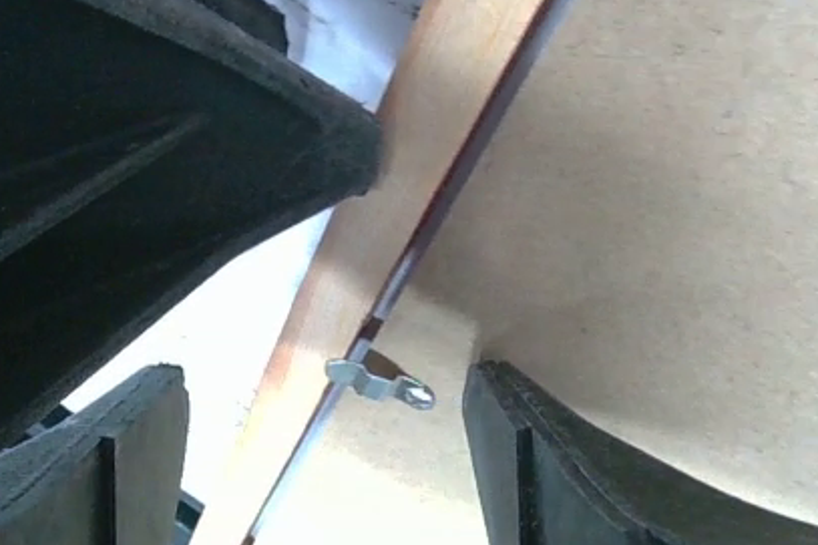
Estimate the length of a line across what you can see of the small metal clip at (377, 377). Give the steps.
Physical size ≈ 2.2 cm
Opposite edges: (339, 360), (434, 404)
Apparent size = √((434 - 339)² + (404 - 360)²) = 105 px
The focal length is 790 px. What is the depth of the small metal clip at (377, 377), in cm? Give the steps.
Depth = focal length × physical size / apparent size = 790 × 2.2 / 105 = 16.6 cm
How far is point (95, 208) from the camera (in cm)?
9.5
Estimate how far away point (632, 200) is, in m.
0.119
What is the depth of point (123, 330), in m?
0.101
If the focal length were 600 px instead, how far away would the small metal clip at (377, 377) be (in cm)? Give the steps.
Depth = focal length × physical size / apparent size = 600 × 2.2 / 105 = 12.6 cm
